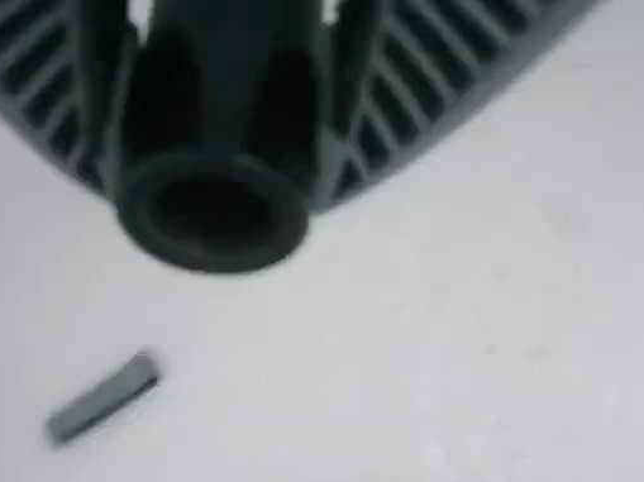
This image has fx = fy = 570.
> Tell me the actual length of the small grey strip at pixel (104, 399).
The real-world length of the small grey strip at pixel (104, 399) comes to approximately 0.056 m.
> Can I get the width of the small grey strip at pixel (104, 399)?
In reality, the small grey strip at pixel (104, 399) is 0.014 m wide.
